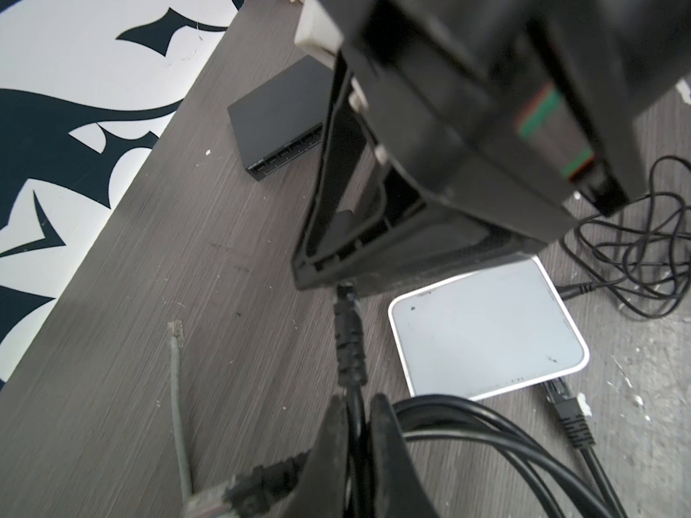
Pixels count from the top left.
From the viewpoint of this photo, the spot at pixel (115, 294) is 33.6 centimetres away.
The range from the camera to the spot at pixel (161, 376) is 27.8 centimetres.
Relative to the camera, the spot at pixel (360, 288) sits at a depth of 10.9 centimetres.
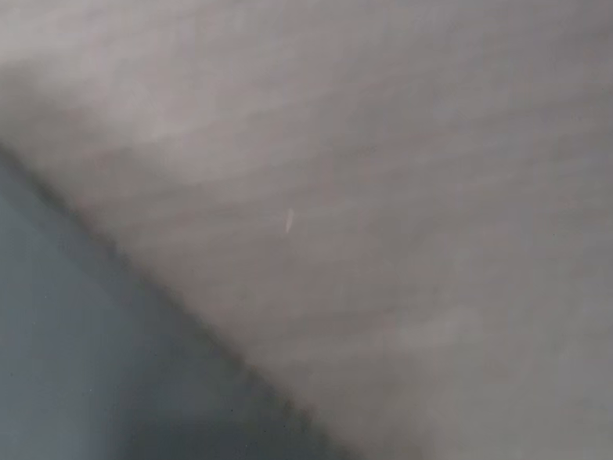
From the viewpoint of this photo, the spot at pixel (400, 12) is 14.1 centimetres away.
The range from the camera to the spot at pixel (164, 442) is 10.8 centimetres.
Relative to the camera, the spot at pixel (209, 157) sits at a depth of 13.8 centimetres.
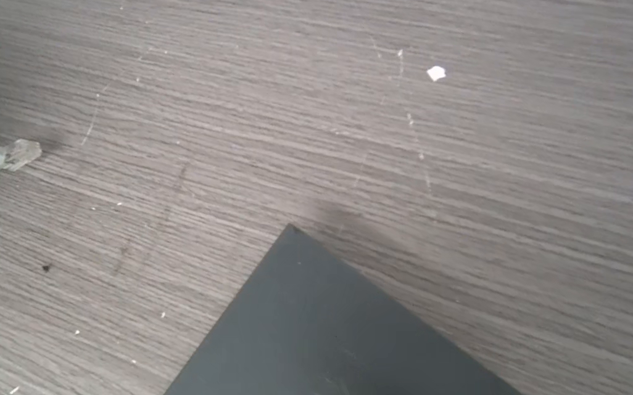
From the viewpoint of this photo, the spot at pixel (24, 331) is 18.4 centimetres away.
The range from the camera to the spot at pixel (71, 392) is 17.2 centimetres.
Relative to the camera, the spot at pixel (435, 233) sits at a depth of 18.5 centimetres.
